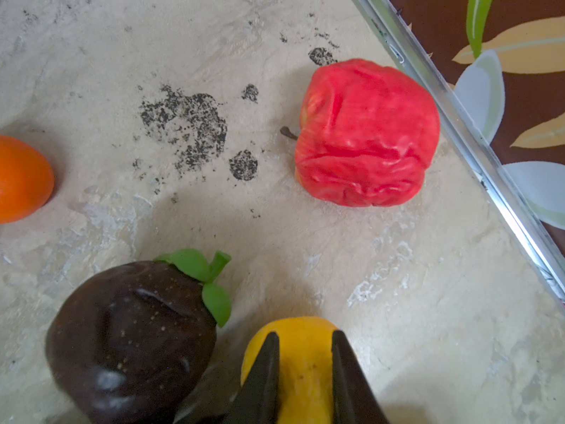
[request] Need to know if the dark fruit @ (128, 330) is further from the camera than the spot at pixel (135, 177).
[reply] no
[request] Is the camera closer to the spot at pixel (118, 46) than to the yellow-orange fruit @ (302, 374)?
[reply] no
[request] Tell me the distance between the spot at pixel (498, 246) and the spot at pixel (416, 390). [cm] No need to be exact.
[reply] 11 centimeters
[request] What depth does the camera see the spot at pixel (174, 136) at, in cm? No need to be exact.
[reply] 16 centimeters
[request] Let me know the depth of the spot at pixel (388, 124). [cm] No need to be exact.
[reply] 10 centimeters
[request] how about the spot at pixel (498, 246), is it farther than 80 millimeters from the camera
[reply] yes
